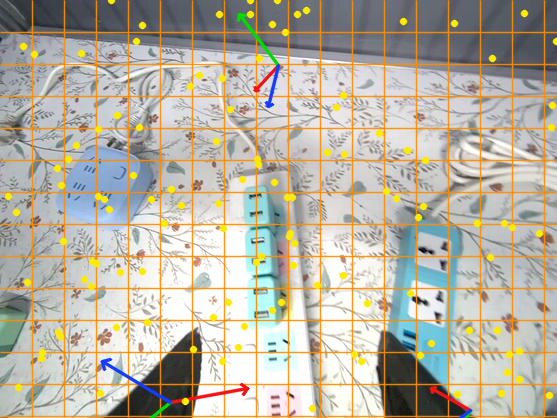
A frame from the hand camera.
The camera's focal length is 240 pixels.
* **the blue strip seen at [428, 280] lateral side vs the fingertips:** right
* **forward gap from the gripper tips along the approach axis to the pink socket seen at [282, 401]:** 61 millimeters
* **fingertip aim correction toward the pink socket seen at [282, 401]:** left by 5 millimeters, down by 163 millimeters
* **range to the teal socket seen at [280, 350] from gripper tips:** 164 millimeters
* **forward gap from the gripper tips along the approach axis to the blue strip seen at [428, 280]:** 124 millimeters
